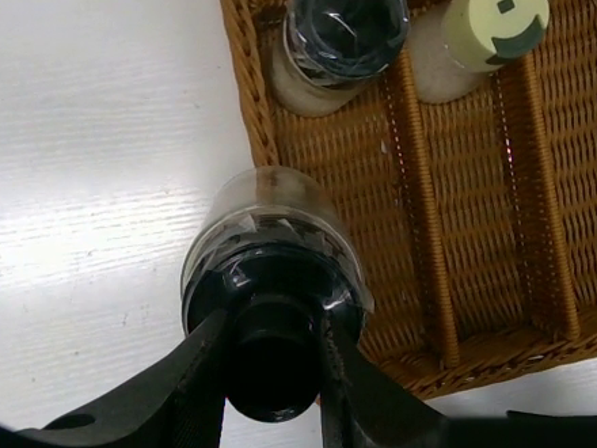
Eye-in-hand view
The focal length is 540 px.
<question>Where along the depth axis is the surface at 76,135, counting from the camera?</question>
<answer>372 mm</answer>
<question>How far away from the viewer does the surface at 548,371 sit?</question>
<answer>425 mm</answer>
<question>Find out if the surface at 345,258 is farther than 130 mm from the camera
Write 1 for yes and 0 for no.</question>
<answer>1</answer>
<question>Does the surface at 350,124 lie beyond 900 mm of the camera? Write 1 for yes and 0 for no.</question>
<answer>0</answer>
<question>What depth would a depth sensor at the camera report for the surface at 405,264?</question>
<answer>400 mm</answer>
